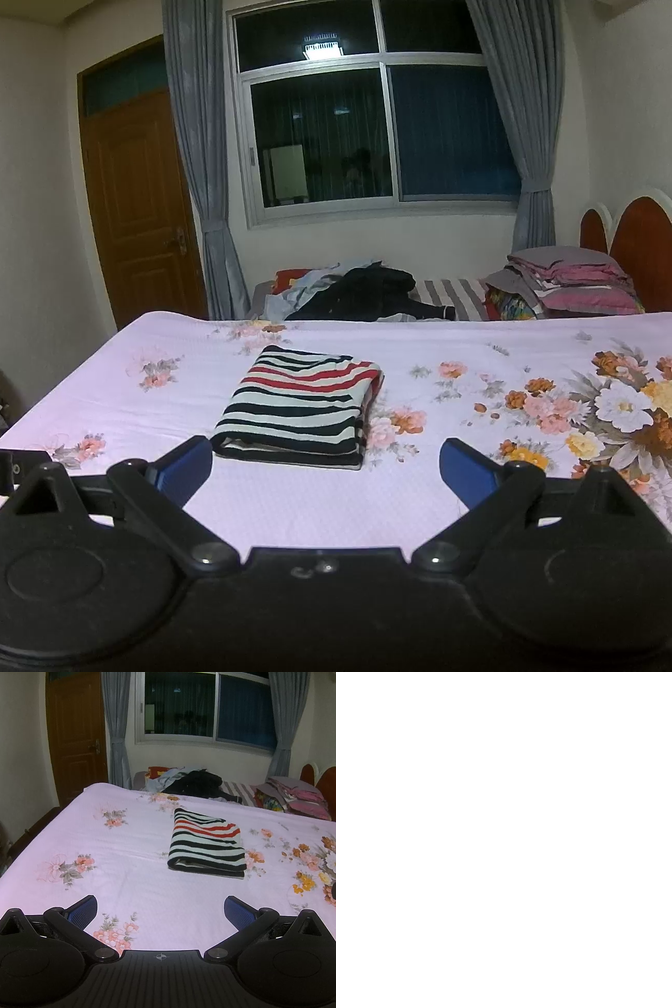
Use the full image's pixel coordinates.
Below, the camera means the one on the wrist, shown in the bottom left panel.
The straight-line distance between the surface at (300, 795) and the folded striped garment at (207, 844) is 3.9ft.
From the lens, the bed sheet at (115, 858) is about 1.7ft away.
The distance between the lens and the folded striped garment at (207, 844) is 1.8ft.
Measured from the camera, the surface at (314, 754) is 5.3ft away.
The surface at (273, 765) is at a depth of 6.2ft.
